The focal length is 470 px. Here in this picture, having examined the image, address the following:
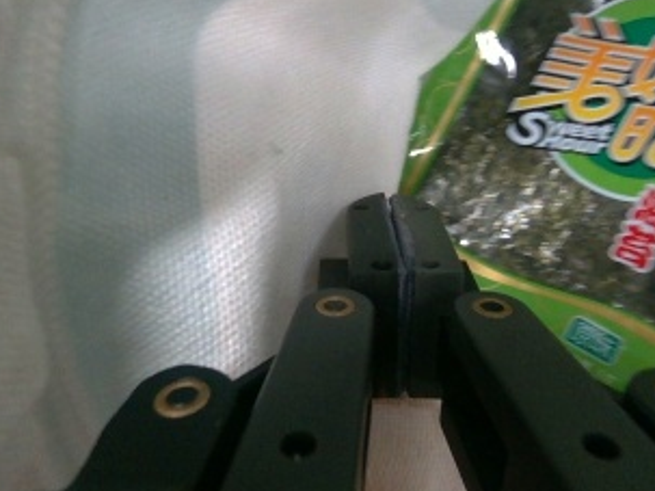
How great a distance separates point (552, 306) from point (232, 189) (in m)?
0.08

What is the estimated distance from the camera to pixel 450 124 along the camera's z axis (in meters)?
0.12

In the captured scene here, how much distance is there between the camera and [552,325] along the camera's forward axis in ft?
0.38

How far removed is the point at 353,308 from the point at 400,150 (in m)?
0.06

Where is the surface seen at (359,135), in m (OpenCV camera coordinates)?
(0.008, -0.028, 0.119)

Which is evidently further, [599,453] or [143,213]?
[143,213]

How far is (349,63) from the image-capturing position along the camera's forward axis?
0.12 m

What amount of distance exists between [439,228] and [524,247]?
34mm

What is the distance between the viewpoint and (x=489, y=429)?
6.6 cm

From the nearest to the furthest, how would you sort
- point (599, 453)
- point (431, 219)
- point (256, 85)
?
1. point (599, 453)
2. point (431, 219)
3. point (256, 85)

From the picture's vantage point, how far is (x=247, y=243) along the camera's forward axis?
0.11 metres

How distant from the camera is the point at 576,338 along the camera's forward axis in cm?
11.3

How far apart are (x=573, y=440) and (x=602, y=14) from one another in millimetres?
106

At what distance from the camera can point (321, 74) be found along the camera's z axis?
0.406 feet

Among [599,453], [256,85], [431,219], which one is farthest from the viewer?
[256,85]

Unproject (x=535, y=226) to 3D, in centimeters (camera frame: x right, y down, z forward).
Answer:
(5.3, -0.5, 11.6)

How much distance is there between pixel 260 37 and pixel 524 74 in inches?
2.69

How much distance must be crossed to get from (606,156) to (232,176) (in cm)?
9.1

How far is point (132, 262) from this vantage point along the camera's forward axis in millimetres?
105

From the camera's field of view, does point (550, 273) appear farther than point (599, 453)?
Yes

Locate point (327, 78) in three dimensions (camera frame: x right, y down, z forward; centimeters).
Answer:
(0.0, -4.4, 12.5)

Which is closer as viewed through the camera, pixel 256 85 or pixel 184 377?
pixel 184 377

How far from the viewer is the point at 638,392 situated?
58 mm
